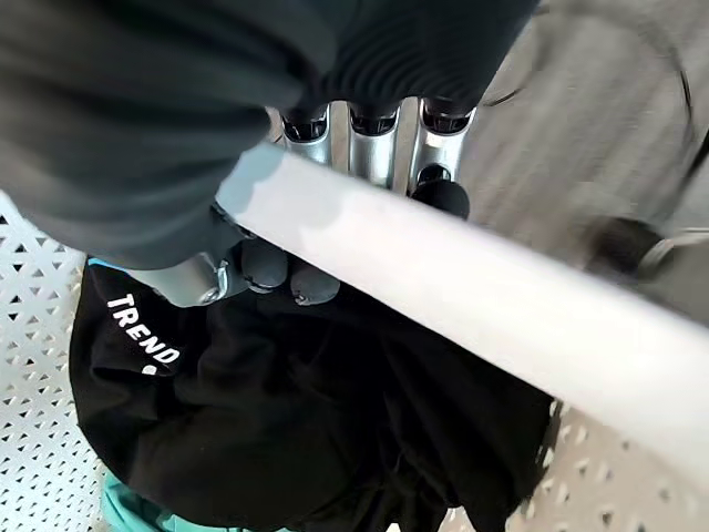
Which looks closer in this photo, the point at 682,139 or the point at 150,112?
the point at 150,112

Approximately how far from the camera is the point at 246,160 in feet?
0.29

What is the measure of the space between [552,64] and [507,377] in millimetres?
646

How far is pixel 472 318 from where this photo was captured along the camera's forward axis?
0.08 meters

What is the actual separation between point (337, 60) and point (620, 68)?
68.0 centimetres

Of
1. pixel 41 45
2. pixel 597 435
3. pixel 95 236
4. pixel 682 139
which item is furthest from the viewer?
pixel 682 139

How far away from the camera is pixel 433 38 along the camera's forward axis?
0.06 m

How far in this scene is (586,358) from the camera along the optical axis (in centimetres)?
7.1

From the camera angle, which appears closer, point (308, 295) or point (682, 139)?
point (308, 295)

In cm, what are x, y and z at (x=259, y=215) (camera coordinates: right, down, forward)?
(-2.0, -1.7, 9.1)

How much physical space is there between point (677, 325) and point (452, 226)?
0.05 meters

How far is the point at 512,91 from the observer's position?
1.944 feet

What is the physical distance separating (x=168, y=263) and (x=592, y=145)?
68.0 centimetres

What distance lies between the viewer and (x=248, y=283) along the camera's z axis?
0.10 m

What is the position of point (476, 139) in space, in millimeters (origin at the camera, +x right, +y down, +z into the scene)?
(252, -259, 635)

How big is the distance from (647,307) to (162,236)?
0.10 meters

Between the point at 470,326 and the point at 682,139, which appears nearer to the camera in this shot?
the point at 470,326

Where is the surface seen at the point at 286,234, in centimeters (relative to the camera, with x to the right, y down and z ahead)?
(-1.3, -1.2, 9.0)

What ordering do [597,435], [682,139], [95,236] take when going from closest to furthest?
[95,236] → [597,435] → [682,139]

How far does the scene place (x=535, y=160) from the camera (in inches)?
23.37

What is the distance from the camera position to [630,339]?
68 mm

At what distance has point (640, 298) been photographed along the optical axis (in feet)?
0.23

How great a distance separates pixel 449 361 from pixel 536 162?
60.3cm
